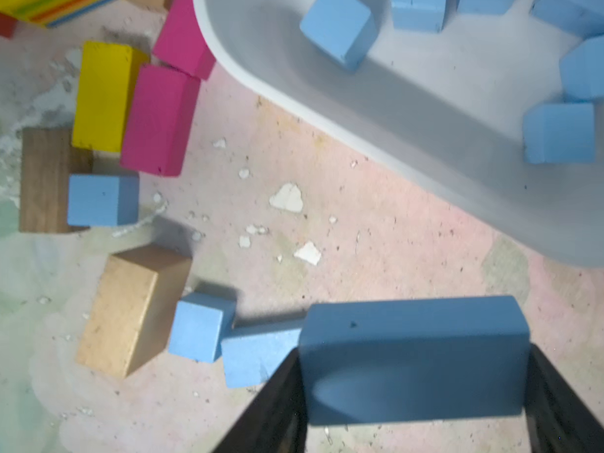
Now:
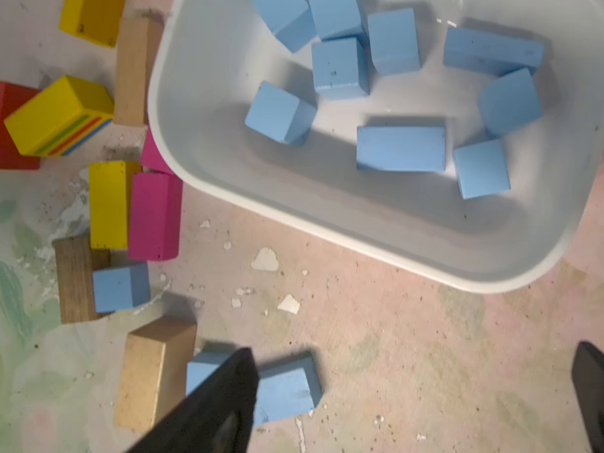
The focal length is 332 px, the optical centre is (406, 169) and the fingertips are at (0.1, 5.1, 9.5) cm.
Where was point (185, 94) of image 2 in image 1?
out of view
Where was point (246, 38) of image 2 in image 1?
out of view
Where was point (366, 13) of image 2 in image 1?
out of view
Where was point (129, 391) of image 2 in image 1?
[102, 324]
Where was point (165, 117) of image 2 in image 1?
out of view
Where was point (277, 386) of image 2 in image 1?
[283, 343]
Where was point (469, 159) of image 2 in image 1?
[553, 120]
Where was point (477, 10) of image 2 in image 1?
out of view
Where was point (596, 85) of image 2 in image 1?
out of view
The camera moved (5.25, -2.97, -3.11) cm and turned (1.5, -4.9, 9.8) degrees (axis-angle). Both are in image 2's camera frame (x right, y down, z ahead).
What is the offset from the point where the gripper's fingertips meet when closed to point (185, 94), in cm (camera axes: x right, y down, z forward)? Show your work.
Match in image 1: out of view, so can't triangulate
Estimated depth ≈ 20.4 cm
Right of the camera ≈ -13.7 cm
Down from the camera ≈ -4.3 cm
Offset = (right, down, depth) − fingertips = (-13.7, -4.3, 20.4) − (0.1, 5.1, 9.5) = (-13.8, -9.4, 10.9) cm
Between the fingers? no
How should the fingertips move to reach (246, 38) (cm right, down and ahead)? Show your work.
Match in image 1: out of view, so can't triangulate
Estimated depth ≈ 24.0 cm
Right of the camera ≈ -11.6 cm
Down from the camera ≈ -8.9 cm
Offset = (right, down, depth) − fingertips = (-11.6, -8.9, 24.0) − (0.1, 5.1, 9.5) = (-11.7, -14.0, 14.5) cm
Between the fingers? no
